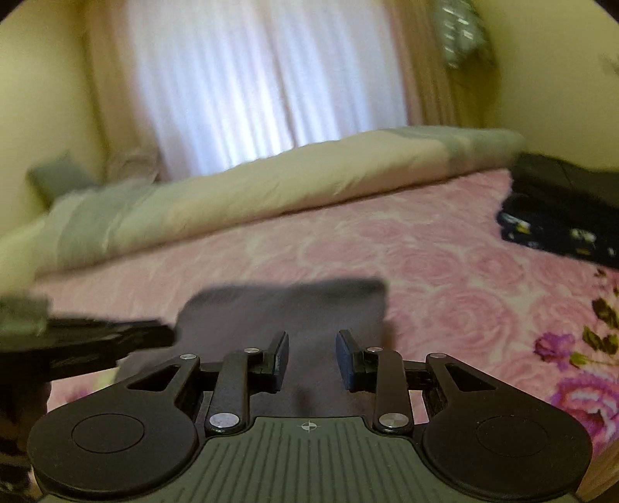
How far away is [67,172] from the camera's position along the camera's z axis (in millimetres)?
1239

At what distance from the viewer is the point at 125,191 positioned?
1136 mm

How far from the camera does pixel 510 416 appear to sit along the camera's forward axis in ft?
0.167

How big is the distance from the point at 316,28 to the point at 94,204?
1.724m

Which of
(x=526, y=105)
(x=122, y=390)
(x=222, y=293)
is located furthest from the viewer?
(x=526, y=105)

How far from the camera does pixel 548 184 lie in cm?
33.2

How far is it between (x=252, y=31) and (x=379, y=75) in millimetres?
919

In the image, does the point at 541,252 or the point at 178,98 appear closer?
the point at 541,252

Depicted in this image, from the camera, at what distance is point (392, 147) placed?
2.707ft

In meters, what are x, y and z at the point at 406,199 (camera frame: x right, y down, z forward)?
(0.259, -0.185, 0.711)

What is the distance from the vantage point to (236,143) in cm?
181.1

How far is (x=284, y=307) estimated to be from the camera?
288 millimetres

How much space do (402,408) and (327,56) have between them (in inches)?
82.05

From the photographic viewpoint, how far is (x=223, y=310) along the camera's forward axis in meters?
0.314

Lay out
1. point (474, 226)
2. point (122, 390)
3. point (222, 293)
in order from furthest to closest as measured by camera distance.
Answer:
point (474, 226), point (222, 293), point (122, 390)

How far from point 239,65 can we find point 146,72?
2.332ft

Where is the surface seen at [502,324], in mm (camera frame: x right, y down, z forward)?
(227, 63, 278)

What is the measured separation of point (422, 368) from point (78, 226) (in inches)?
50.24

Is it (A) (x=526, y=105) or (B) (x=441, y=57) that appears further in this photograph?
(B) (x=441, y=57)

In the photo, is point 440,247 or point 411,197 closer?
point 440,247

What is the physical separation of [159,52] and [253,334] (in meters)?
2.231

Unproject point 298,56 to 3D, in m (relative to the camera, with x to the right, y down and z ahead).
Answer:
(-0.060, -1.420, 1.546)

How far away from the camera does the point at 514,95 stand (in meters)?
1.299
